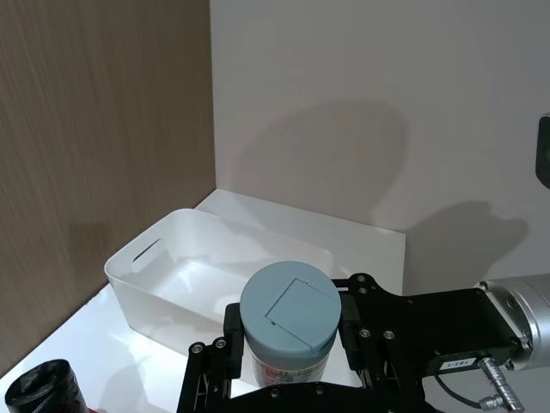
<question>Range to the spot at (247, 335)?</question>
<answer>6.6 in</answer>
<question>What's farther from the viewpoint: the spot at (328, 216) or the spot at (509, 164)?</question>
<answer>the spot at (328, 216)</answer>
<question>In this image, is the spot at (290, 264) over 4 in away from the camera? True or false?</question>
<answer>true</answer>
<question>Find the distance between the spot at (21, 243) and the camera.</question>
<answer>17.2 in</answer>
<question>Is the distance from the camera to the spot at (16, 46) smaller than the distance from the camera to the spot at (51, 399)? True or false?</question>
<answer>false</answer>
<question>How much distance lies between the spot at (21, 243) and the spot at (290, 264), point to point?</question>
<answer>16.7 in</answer>
